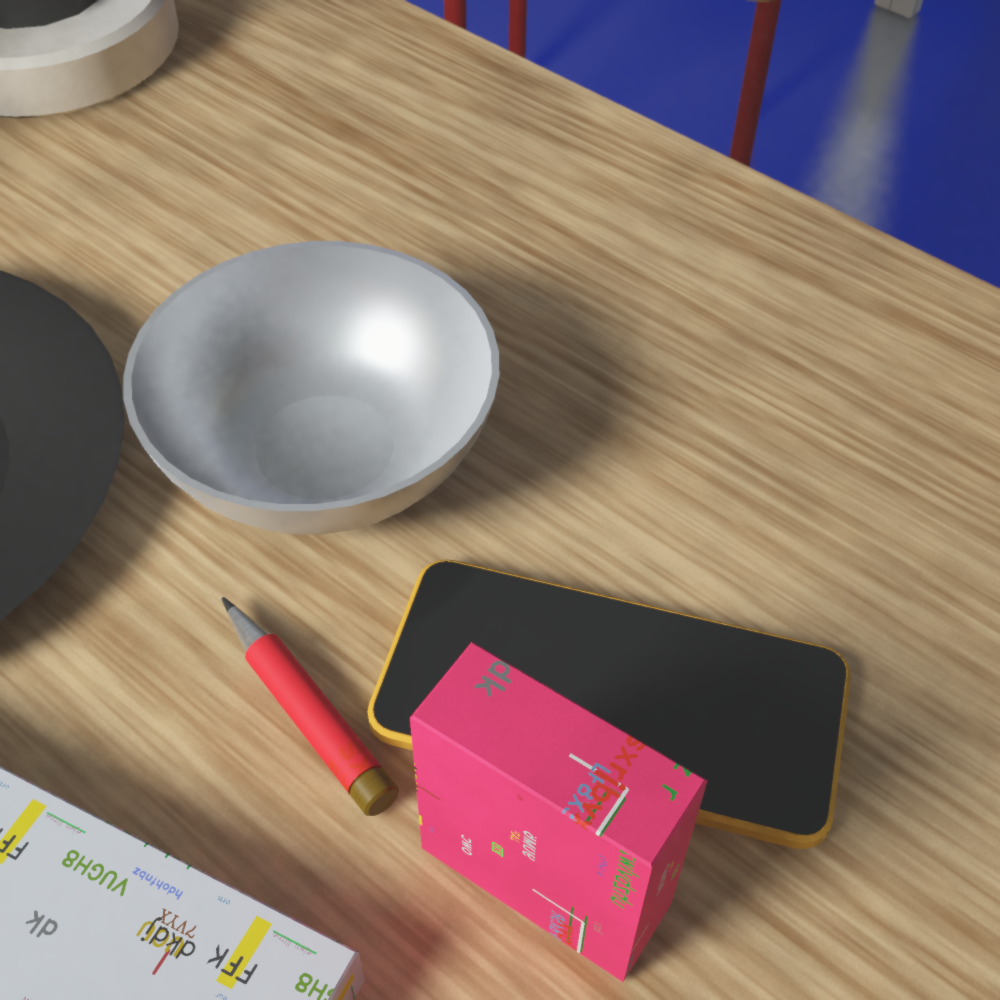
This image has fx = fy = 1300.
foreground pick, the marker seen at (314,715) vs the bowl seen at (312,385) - The marker.
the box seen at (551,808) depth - 34.4 centimetres.
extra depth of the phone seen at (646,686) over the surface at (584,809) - 11.6 centimetres.
